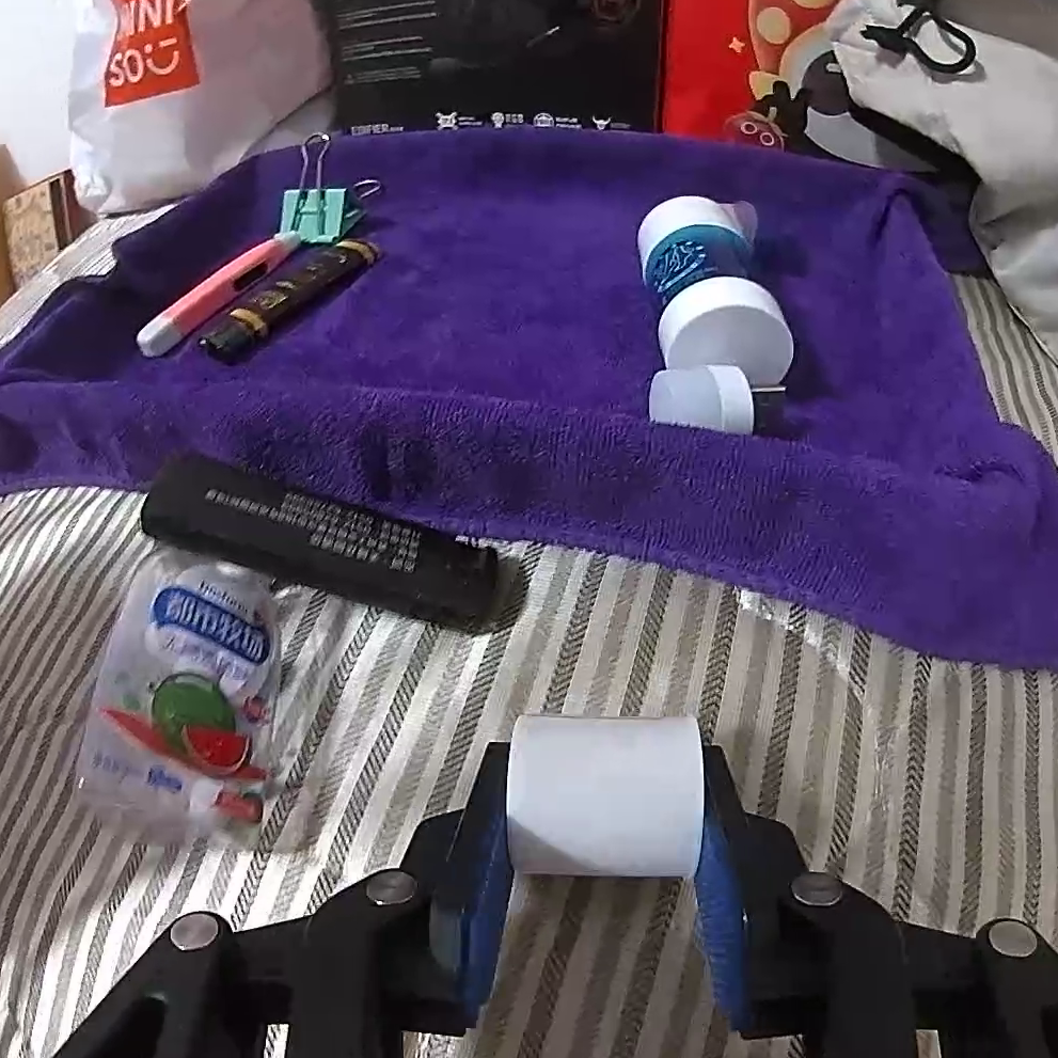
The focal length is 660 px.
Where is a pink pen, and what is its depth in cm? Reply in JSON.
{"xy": [256, 263], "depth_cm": 22.6}
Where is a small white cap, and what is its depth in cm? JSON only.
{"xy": [712, 398], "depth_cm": 15.3}
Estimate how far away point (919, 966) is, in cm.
6.7
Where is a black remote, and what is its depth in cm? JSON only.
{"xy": [203, 504], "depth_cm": 11.4}
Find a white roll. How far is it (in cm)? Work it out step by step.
Location: (605, 798)
Opposite edges: (507, 795), (703, 798)
Apparent span = sqrt((703 - 507)^2 + (798 - 795)^2) = 196 px
Real span: about 3.1 cm
Depth = focal length * real span / apparent span = 660 * 3.1 / 196 = 10.4 cm
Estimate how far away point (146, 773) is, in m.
0.092
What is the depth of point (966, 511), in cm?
11.9
